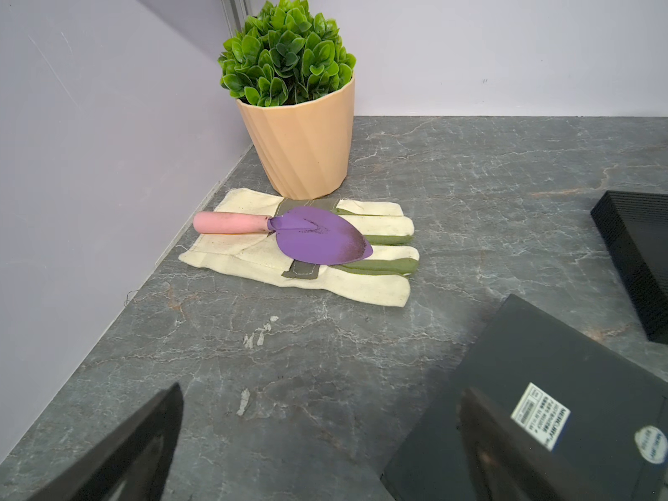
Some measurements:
Relative to the jaws, the side-to-side position of the purple trowel at pixel column 320, row 236 is 0.01 m right.
Relative to the gripper's fingertips, the white label at pixel column 537, row 412 is positioned 0.14 m right, 0.07 m down and 0.05 m forward.
Counting only the direction the gripper points, the purple trowel at pixel column 320, row 236 is ahead of the jaw tips by 0.20 m.
